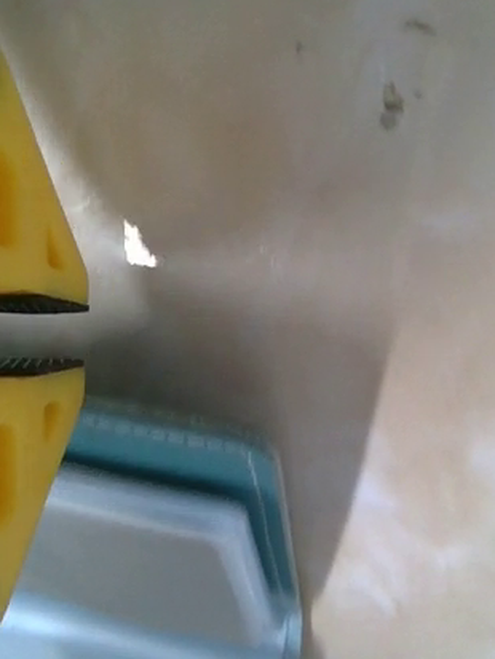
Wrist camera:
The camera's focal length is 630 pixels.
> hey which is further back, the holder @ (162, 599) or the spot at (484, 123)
holder @ (162, 599)
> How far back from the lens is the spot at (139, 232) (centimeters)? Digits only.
10.3
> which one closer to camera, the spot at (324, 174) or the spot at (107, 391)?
spot at (324, 174)
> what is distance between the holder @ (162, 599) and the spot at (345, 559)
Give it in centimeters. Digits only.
3.8
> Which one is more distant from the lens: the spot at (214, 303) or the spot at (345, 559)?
spot at (345, 559)
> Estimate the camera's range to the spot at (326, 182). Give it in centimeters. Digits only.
8.9
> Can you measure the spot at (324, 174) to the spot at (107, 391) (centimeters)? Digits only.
6.3
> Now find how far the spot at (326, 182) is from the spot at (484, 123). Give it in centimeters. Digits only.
2.2
